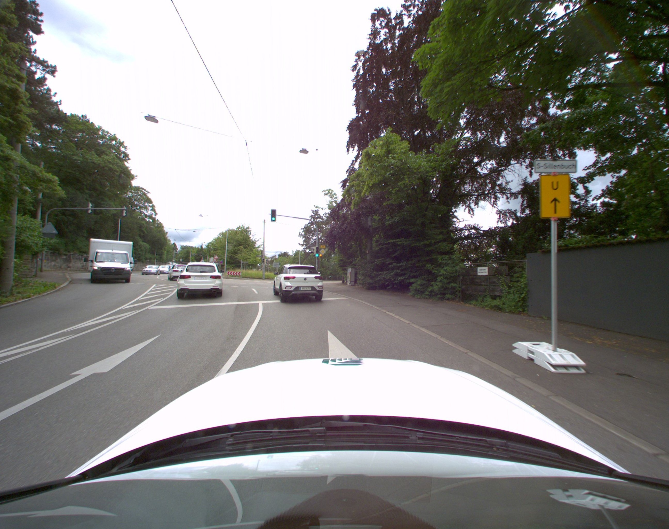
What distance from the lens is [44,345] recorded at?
5130 mm

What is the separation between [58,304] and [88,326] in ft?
18.0

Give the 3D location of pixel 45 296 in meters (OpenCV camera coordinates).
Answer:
(-13.43, 1.50, 11.43)

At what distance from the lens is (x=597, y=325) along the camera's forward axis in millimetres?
5765

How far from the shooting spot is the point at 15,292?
1055 centimetres

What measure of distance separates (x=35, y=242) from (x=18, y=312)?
6565 mm

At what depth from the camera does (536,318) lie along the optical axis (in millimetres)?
6835

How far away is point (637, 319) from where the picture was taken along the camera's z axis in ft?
16.7

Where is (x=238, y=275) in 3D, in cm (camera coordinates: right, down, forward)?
(-1473, 177, 3667)

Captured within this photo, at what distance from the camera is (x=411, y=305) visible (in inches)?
361

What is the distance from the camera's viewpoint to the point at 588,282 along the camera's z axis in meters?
5.97

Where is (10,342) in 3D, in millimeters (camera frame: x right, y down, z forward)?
(-7166, 1703, 5453)

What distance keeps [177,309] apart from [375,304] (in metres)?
7.11

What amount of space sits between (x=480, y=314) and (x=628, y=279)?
122 inches

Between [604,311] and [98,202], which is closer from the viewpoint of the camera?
[604,311]

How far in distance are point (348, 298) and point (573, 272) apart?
302 inches

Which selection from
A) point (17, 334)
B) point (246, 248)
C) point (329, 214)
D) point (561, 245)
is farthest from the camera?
point (246, 248)

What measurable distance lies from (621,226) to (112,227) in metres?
61.3

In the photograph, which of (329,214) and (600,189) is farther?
(329,214)

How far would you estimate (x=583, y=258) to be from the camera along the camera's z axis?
6.09 meters

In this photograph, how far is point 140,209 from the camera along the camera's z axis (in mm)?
76079

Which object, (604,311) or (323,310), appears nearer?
(604,311)

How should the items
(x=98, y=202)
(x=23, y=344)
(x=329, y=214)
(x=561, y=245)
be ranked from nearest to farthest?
(x=23, y=344)
(x=561, y=245)
(x=329, y=214)
(x=98, y=202)
